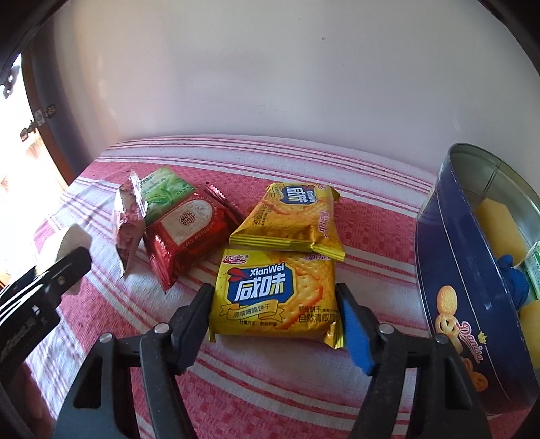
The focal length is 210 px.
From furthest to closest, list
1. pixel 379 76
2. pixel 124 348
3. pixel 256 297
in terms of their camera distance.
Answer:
pixel 379 76 > pixel 256 297 > pixel 124 348

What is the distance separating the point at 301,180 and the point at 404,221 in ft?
0.339

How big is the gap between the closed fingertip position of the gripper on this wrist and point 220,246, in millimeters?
50

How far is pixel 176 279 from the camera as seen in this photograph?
12.1 cm

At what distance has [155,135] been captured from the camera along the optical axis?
13.01 inches

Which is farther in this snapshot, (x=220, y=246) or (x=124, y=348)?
(x=220, y=246)

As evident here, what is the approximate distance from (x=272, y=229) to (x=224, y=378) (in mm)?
90

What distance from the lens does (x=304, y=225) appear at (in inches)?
4.35

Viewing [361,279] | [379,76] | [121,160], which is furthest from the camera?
[121,160]

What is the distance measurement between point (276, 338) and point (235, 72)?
28.9cm

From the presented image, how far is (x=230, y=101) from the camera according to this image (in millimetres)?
242

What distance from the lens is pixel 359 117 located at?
0.204m

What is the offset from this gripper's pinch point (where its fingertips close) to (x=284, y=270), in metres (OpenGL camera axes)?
(0.005, 0.016, 0.018)

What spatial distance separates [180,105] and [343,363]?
378 millimetres

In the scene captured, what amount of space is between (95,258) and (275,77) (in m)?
0.283

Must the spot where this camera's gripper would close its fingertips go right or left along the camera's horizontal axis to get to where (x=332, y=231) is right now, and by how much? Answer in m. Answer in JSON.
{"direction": "right", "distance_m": 0.031}

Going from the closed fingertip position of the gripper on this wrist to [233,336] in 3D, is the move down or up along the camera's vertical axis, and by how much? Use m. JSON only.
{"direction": "down", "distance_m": 0.024}

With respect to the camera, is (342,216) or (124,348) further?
(342,216)

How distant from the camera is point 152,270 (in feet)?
0.456

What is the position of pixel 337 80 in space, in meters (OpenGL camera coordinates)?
(0.072, 0.170, -0.180)

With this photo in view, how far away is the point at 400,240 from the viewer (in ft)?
0.471

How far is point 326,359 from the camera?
9.8cm

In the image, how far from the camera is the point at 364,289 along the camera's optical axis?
0.123m

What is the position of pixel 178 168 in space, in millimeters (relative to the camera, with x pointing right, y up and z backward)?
(-117, 79, -229)

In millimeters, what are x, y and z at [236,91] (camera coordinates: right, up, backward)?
(-49, 188, -228)

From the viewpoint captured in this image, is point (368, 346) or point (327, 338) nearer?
point (368, 346)

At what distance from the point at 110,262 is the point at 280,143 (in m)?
0.232
